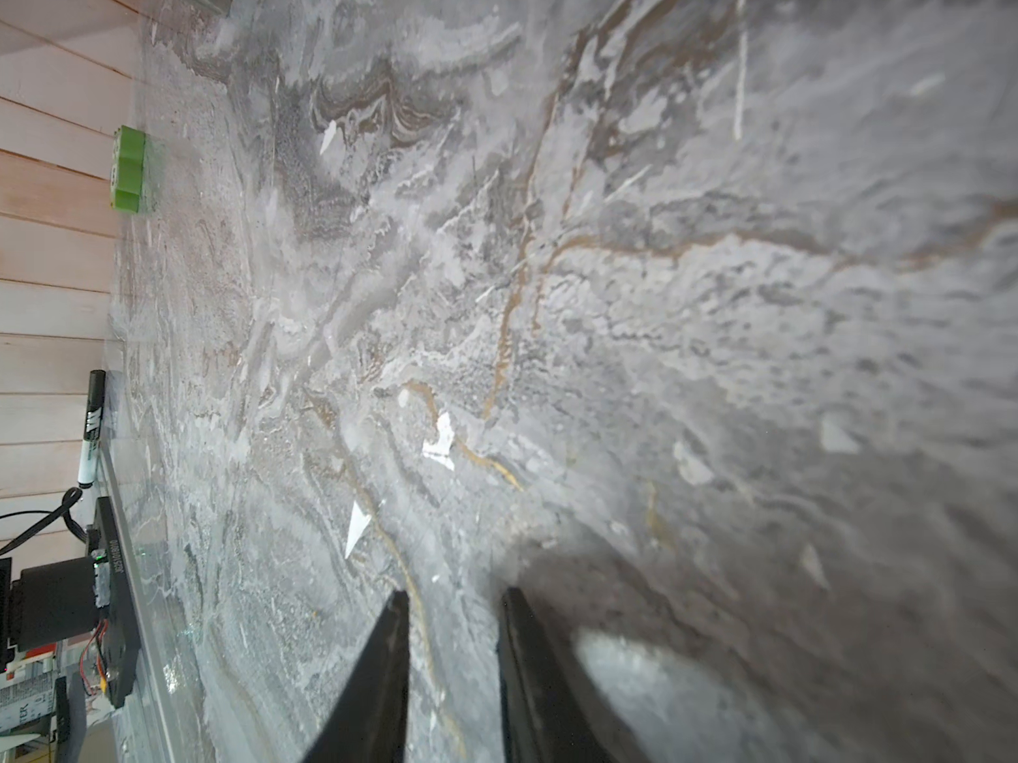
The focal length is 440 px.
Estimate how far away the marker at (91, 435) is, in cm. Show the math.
Real size ≈ 14.5 cm
Edge pixels: (85, 487), (99, 370)
Size in the image = √((99 − 85)² + (487 − 370)²) = 118 px
Depth = focal length × real size / size in the image = 440 × 14.5 / 118 = 54.1 cm
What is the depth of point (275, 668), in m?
0.179
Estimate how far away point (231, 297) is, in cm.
23.3
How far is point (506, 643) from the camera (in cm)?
8.7
